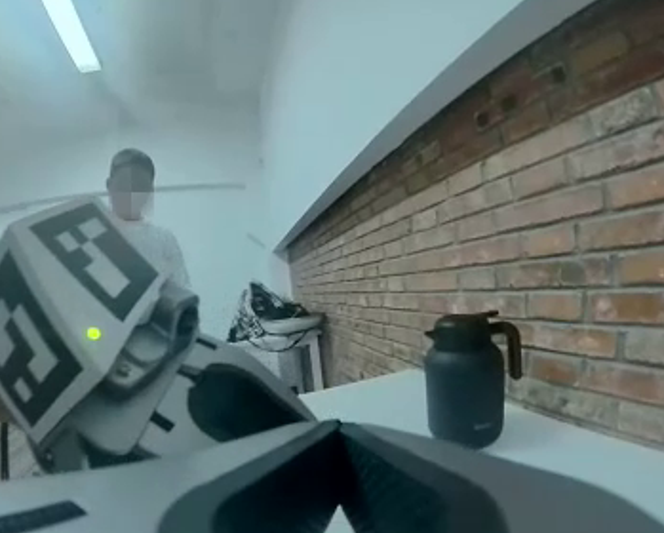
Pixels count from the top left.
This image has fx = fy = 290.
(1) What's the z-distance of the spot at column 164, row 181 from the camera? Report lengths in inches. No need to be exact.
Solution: roughly 96 inches
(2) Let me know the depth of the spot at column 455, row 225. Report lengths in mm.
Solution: roughly 672 millimeters
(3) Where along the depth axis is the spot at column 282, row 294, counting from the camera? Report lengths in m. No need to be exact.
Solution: roughly 2.62 meters
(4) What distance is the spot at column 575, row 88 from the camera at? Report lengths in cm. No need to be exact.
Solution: roughly 35 centimeters
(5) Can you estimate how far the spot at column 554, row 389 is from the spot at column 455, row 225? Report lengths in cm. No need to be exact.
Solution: roughly 43 centimeters
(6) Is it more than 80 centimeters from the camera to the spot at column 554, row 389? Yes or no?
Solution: no
